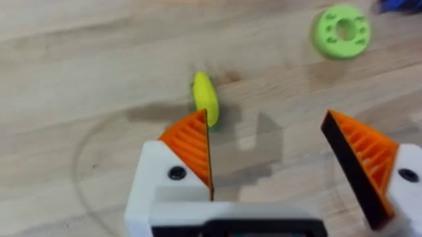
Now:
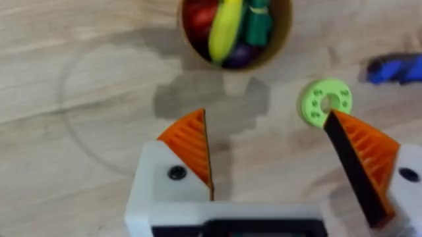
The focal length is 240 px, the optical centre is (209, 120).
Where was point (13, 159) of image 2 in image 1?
[24, 79]
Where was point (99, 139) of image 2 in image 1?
[109, 63]
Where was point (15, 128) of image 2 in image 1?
[30, 50]
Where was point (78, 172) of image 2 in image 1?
[85, 94]
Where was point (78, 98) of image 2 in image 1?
[91, 25]
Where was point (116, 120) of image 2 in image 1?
[126, 46]
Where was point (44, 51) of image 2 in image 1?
out of view
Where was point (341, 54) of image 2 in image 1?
out of view
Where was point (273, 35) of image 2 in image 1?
out of view
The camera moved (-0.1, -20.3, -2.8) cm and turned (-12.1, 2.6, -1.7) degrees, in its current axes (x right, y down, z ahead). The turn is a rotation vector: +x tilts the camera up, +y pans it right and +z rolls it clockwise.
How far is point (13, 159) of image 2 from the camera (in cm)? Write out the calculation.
In image 1: (24, 79)
Lens distortion: small
With the camera's turn undone = (24, 79) rotated by (12.1, -2.6, 1.7) degrees = (-5, 15)
Disparity in y = 15 − 159 = -144 px
Pixels from centre = 15 − 120 = -105 px
Depth = (focal length × move down − pixels from centre × move ahead) ÷ disparity = (240 × (-20.3) − (-105) × (-2.8)) ÷ (-144) = (-4872 − 294) ÷ (-144) = -5166 ÷ (-144) = 35.9 cm
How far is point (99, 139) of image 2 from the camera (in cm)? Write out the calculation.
In image 1: (109, 63)
Lens distortion: small
With the camera's turn undone = (109, 63) rotated by (12.1, -2.6, 1.7) degrees = (90, 0)
Disparity in y = 0 − 139 = -139 px
Pixels from centre = 0 − 120 = -120 px
Depth = (focal length × move down − pixels from centre × move ahead) ÷ disparity = (240 × (-20.3) − (-120) × (-2.8)) ÷ (-139) = (-4872 − 336) ÷ (-139) = -5208 ÷ (-139) = 37.5 cm
